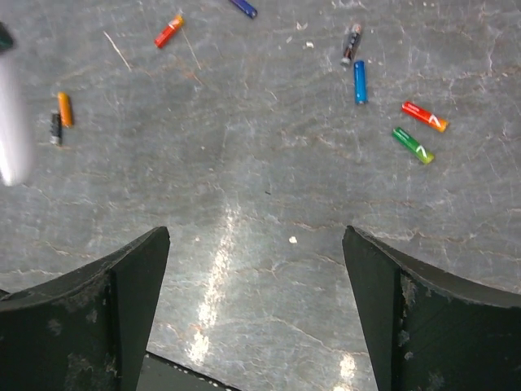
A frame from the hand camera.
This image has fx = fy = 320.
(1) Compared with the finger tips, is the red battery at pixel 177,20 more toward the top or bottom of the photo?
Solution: Top.
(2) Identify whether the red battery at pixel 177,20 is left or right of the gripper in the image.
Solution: Left.
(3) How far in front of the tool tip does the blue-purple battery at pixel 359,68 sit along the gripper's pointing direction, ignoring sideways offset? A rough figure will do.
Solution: 0.21 m.
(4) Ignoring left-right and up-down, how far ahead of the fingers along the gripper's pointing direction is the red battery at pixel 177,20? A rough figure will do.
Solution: 0.30 m.
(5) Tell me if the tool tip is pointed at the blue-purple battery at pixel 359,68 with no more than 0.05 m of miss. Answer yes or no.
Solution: No.
